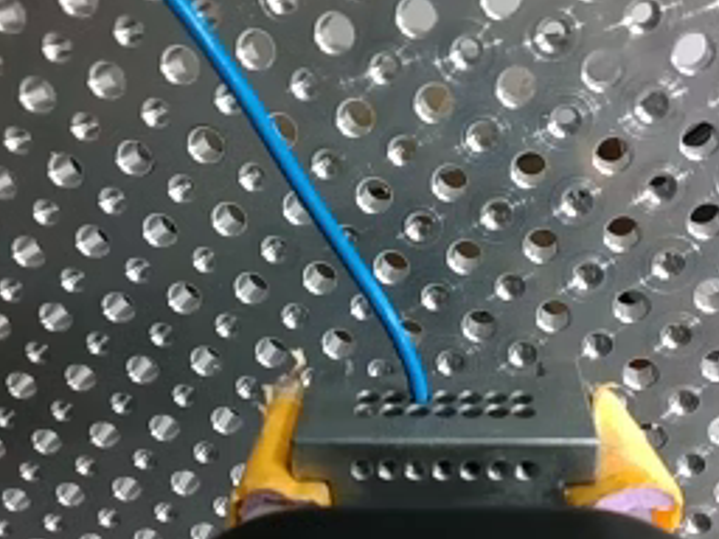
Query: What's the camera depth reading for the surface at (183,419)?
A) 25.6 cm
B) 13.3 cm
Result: A
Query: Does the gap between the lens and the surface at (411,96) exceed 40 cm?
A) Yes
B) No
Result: B
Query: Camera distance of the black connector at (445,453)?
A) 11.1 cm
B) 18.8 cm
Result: A
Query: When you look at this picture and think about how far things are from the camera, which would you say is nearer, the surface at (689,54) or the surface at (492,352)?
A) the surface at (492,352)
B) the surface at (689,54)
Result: B
